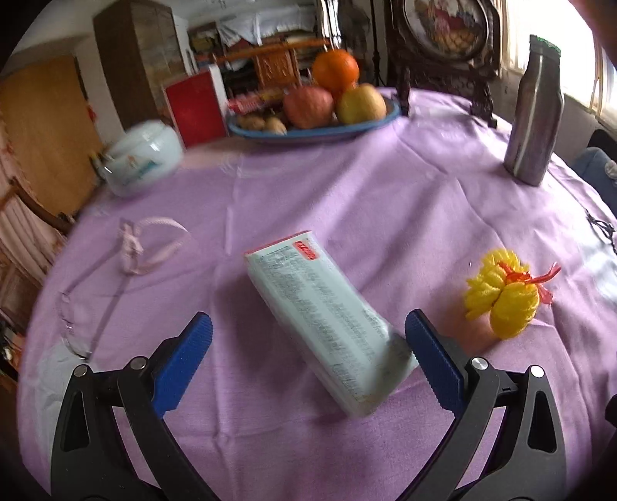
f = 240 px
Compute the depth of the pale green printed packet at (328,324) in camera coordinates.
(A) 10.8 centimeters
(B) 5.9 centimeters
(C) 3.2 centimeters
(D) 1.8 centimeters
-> (A) 10.8 centimeters
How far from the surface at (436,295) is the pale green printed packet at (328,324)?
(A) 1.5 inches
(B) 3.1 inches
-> (B) 3.1 inches
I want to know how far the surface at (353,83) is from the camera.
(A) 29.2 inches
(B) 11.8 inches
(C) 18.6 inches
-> (B) 11.8 inches
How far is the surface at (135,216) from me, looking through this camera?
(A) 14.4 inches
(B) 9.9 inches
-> (B) 9.9 inches
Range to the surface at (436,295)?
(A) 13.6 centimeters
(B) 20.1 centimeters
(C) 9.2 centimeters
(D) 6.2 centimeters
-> (A) 13.6 centimeters
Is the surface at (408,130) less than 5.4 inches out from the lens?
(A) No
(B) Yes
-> (A) No
